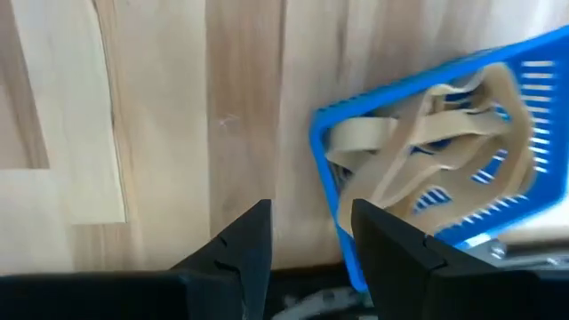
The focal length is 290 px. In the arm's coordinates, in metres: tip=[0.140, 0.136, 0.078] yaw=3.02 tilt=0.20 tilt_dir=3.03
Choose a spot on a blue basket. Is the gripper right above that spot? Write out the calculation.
Blue basket: pixel (536, 58)
Going straight down, the gripper lands at: (279, 142)
Error right in the image ≈ 0.147 m
Error up in the image ≈ 0.053 m
Image right, in the arm's axes = (cos(yaw), sin(yaw)) = (cos(3.02), sin(3.02)) = (-0.993, 0.121)
Image up, in the arm's axes = (-sin(yaw), cos(yaw)) = (-0.121, -0.993)
Move = error right × image right + error up × image up = 0.147 × (-0.993, 0.121) + 0.053 × (-0.121, -0.993) = (-0.152, -0.035) m
Target = tip + move = (0.140, 0.136) + (-0.152, -0.035) = (-0.012, 0.101) m
Distance to move = √((-0.152)² + (-0.035)²) = 0.156 m
Lined up (within 0.02 m)? 0.156 ≥ 0.02, so no
